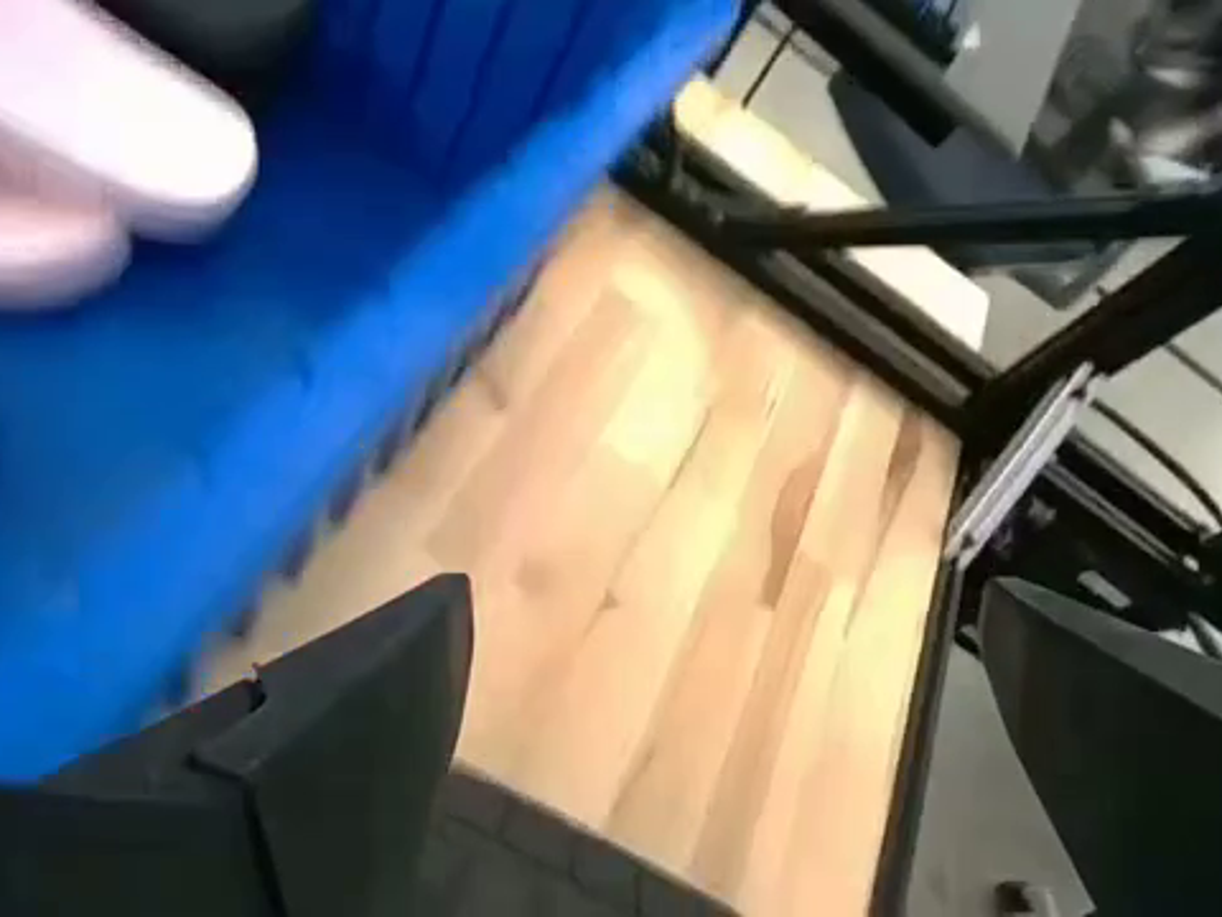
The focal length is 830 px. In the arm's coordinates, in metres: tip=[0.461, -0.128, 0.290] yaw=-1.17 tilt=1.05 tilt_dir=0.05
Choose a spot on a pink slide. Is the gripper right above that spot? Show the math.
Pink slide: pixel (19, 250)
Where the gripper would land: (313, 876)
Gap right in the image ~ -0.162 m
Gap up in the image ~ 0.196 m
Image right, in the arm's axes = (cos(yaw), sin(yaw)) = (cos(-1.17), sin(-1.17)) = (0.390, -0.921)
Image up, in the arm's axes = (-sin(yaw), cos(yaw)) = (0.921, 0.390)
Move = gap right * image right + gap up * image up = -0.162 * (0.390, -0.921) + 0.196 * (0.921, 0.390) = (0.117, 0.226) m
New position = tip + move = (0.461, -0.128) + (0.117, 0.226) = (0.578, 0.098) m
Length of the move = sqrt(0.117**2 + 0.226**2) = 0.254 m
Lined up (within 0.02 m)? 0.254 >= 0.02, so no
